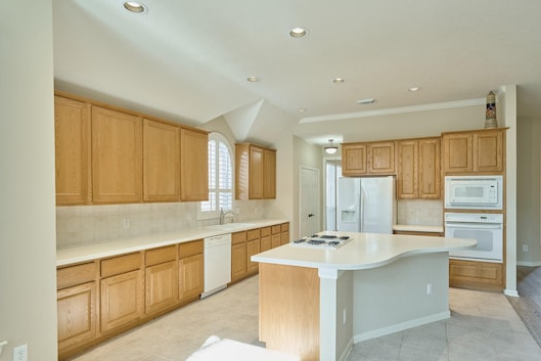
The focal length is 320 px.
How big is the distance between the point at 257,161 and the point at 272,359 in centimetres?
388

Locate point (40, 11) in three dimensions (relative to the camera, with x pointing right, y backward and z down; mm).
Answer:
(-1529, -2213, -1119)

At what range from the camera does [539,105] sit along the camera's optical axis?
5.21 m

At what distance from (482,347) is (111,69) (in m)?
4.37

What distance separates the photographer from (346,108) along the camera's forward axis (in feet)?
18.2

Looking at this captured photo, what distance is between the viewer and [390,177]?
5128mm

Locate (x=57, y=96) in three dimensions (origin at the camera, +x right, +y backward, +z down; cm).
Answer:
(-184, -284, -72)

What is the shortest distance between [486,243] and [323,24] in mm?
3721

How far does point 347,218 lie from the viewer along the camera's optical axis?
5.45 m

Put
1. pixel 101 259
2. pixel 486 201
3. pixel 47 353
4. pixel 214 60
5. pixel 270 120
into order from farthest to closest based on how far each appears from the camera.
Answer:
pixel 270 120 → pixel 486 201 → pixel 214 60 → pixel 101 259 → pixel 47 353

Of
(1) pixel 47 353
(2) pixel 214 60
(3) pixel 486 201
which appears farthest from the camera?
(3) pixel 486 201

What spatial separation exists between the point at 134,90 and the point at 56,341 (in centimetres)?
254

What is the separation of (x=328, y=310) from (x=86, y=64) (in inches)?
120

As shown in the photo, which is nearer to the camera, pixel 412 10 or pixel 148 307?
pixel 412 10

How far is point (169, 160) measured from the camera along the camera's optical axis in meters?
4.04

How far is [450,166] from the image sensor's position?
4.59 meters

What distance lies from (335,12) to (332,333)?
8.22 ft

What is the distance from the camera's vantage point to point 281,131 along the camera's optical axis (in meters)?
6.38

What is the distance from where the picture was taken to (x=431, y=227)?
502 cm

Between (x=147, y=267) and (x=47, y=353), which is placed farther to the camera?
(x=147, y=267)

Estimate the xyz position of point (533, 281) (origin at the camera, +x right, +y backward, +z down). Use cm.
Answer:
(413, -478, 159)

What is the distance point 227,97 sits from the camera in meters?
4.53

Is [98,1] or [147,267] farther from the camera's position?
[147,267]
